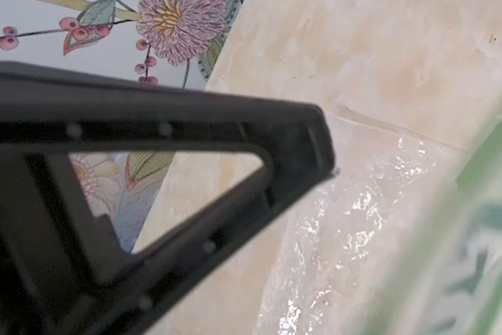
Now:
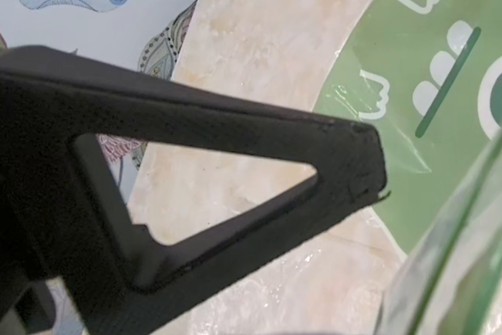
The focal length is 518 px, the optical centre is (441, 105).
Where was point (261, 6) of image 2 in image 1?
out of view
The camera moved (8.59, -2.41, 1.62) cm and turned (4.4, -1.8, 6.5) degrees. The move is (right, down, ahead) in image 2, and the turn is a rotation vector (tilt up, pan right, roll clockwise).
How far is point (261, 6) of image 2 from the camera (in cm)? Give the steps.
In image 1: out of view, so can't triangulate
Depth ≈ 42.9 cm
